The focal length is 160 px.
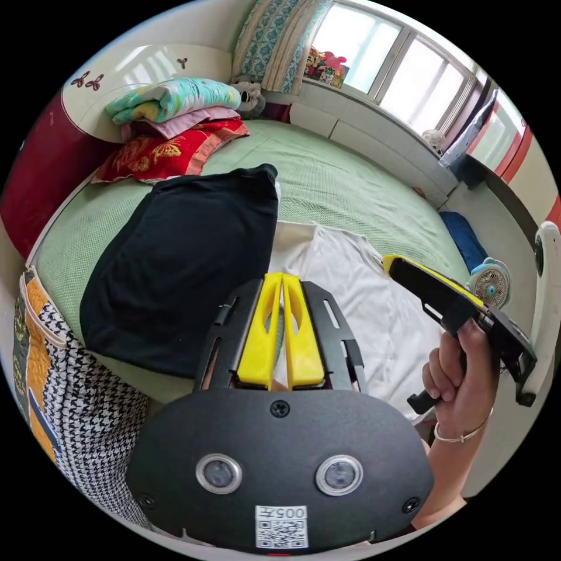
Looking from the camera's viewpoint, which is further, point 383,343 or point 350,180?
point 350,180

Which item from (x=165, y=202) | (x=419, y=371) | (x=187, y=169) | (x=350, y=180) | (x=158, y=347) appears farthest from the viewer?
(x=350, y=180)

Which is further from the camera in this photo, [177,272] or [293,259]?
[293,259]

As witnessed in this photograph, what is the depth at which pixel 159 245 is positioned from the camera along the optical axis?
22.1 centimetres

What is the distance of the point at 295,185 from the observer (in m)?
0.484

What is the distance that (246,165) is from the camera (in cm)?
49.9

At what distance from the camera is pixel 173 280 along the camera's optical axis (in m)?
0.217

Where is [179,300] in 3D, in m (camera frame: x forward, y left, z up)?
(0.216, 0.154, -0.025)

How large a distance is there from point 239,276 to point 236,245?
0.173 ft

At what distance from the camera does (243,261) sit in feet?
0.858

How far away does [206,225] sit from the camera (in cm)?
26.1

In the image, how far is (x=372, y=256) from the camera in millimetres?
414

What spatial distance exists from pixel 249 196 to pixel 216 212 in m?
0.074

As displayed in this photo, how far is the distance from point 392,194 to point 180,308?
3.882 ft

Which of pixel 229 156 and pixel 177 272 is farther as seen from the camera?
pixel 229 156

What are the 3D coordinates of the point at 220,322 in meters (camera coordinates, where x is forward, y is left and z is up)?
(0.082, 0.033, -0.021)

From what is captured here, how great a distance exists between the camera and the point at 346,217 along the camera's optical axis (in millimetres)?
470

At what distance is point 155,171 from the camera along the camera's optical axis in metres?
0.341

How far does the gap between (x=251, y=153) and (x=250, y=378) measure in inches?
30.94

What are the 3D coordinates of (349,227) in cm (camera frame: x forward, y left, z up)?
(45.1, -19.7, 16.8)

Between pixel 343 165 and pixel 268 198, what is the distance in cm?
79.8

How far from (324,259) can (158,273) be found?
319 mm

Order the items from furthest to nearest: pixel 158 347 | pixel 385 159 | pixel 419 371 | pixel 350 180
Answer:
1. pixel 385 159
2. pixel 350 180
3. pixel 419 371
4. pixel 158 347
